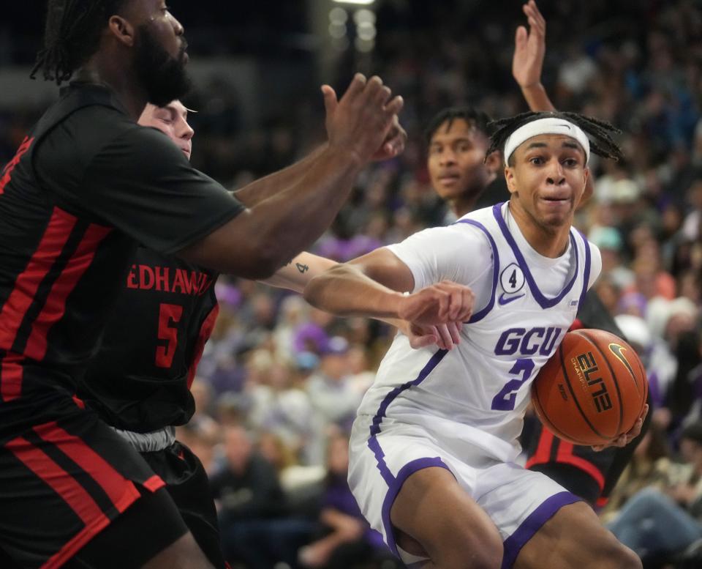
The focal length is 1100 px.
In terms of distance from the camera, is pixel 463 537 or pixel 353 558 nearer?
pixel 463 537

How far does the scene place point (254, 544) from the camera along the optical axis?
8.80 m

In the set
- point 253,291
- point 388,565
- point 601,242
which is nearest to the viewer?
point 388,565

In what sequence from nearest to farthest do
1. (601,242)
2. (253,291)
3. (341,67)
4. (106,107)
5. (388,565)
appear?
(106,107), (388,565), (601,242), (253,291), (341,67)

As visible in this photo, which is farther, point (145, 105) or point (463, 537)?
point (463, 537)

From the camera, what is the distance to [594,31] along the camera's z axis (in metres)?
14.7

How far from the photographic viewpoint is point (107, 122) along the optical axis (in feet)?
9.31

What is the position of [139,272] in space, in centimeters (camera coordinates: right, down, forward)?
(-77, -4, 402)

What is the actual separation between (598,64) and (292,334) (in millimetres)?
5233

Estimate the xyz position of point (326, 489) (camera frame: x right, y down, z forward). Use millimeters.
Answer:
(-189, 1580, 8523)

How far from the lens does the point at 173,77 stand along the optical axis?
312 cm

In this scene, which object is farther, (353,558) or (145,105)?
(353,558)

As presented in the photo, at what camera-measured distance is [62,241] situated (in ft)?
9.52

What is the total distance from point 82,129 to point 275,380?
24.4 ft

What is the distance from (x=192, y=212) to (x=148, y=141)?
21 cm

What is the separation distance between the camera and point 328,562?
8.38m

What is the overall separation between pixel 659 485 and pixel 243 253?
5.11 m

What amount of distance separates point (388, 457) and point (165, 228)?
5.62 feet

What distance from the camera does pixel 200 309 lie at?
414cm

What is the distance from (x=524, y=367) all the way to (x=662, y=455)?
343 cm

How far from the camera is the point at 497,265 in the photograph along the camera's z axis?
4.24m

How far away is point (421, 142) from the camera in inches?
599

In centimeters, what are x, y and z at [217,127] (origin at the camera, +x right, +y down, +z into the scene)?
(-225, -264, 1861)
